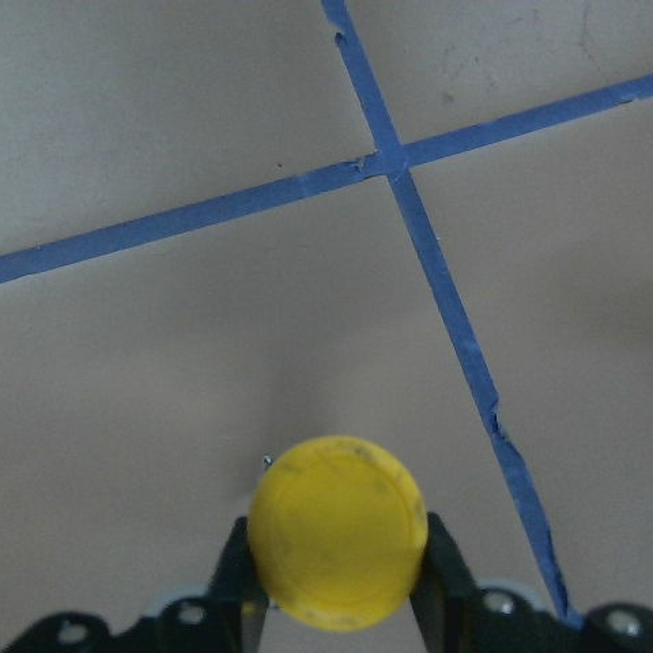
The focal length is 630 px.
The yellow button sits 1.2 inches from the gripper's fingertips.
